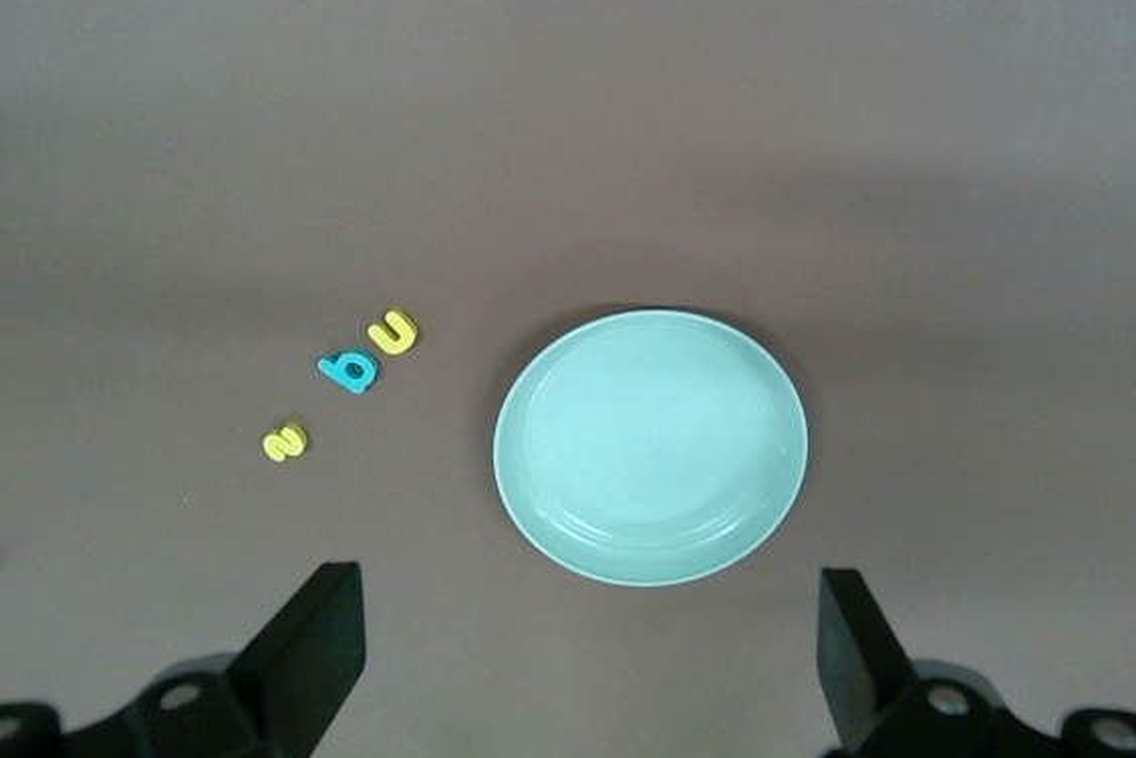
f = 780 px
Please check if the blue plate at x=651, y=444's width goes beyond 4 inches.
yes
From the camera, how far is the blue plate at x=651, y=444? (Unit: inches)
20.3 inches
